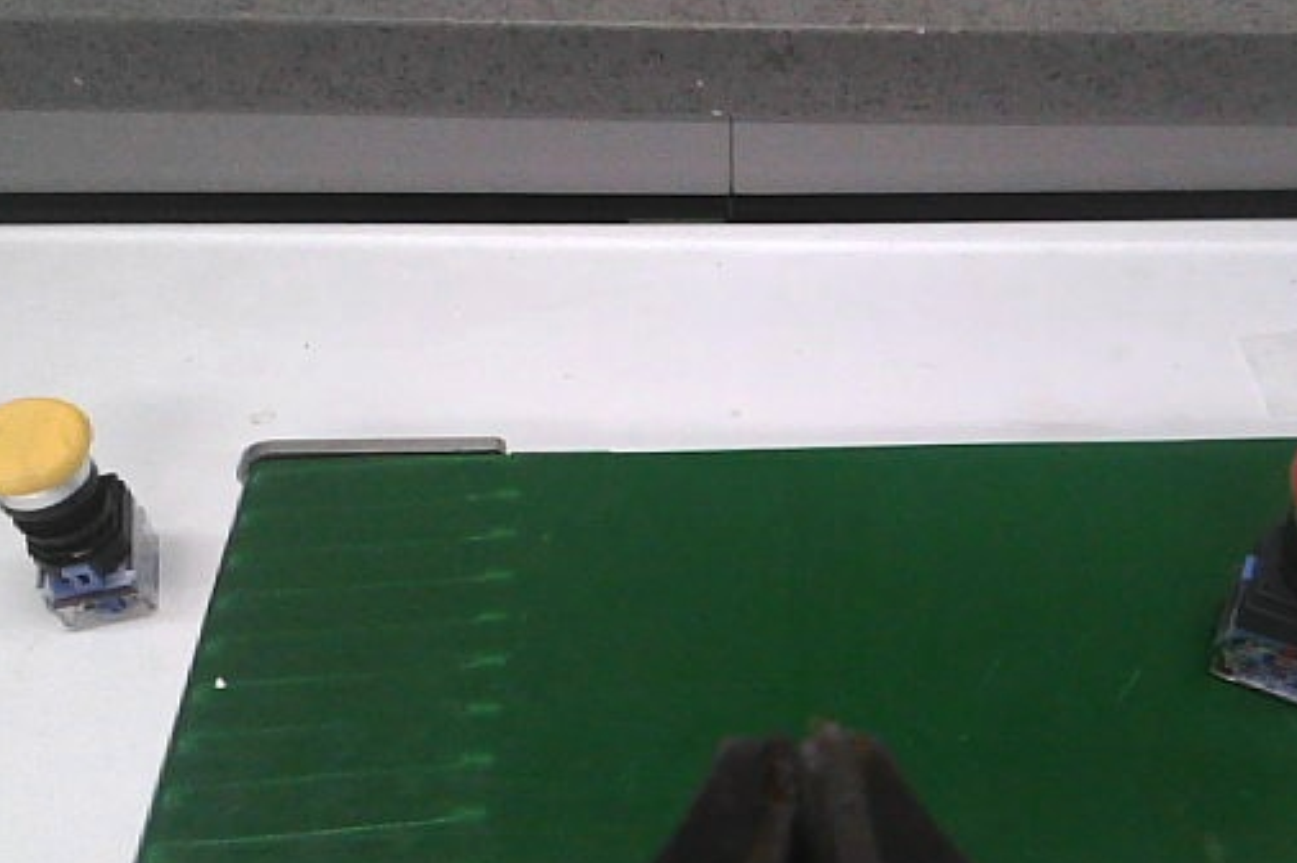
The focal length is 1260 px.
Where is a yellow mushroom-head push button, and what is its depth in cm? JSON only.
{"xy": [93, 548], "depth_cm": 40.1}
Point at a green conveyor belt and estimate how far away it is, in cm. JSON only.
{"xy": [476, 666], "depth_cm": 33.8}
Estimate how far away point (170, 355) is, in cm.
49.8
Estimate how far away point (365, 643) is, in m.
0.342
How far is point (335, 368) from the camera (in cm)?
49.7
